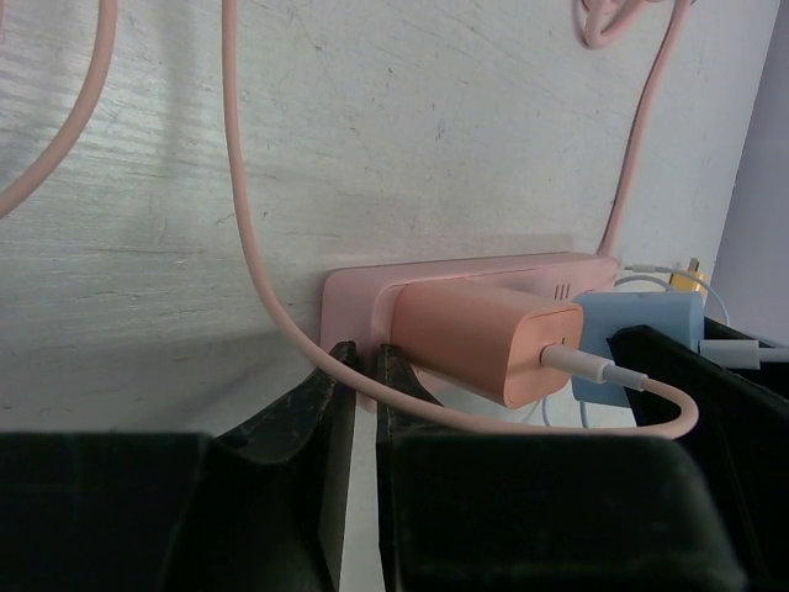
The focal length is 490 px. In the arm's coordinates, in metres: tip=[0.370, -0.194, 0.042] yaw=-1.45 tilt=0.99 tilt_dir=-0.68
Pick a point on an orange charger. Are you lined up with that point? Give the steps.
Orange charger: pixel (486, 341)
Spot straight below the gripper: (368, 355)
Error right in the image ≈ 0.007 m
Error up in the image ≈ 0.012 m
Image right, in the arm's axes = (cos(yaw), sin(yaw)) = (cos(-1.45), sin(-1.45)) = (0.121, -0.993)
Image up, in the arm's axes = (-sin(yaw), cos(yaw)) = (0.993, 0.121)
Move = error right × image right + error up × image up = 0.007 × (0.121, -0.993) + 0.012 × (0.993, 0.121) = (0.013, -0.005) m
Target = tip + move = (0.370, -0.194) + (0.013, -0.005) = (0.383, -0.199) m
Length of the move = √(0.013² + (-0.005)²) = 0.014 m
Lined up (within 0.02 m)? 0.014 < 0.02, so yes
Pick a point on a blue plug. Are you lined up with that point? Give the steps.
Blue plug: pixel (644, 311)
Spot straight below the gripper: (368, 355)
Error right in the image ≈ 0.082 m
Error up in the image ≈ 0.007 m
Image right, in the arm's axes = (cos(yaw), sin(yaw)) = (cos(-1.45), sin(-1.45)) = (0.121, -0.993)
Image up, in the arm's axes = (-sin(yaw), cos(yaw)) = (0.993, 0.121)
Move = error right × image right + error up × image up = 0.082 × (0.121, -0.993) + 0.007 × (0.993, 0.121) = (0.017, -0.081) m
Target = tip + move = (0.370, -0.194) + (0.017, -0.081) = (0.387, -0.275) m
Length of the move = √(0.017² + (-0.081)²) = 0.083 m
Lined up (within 0.02 m)? 0.083 ≥ 0.02, so no
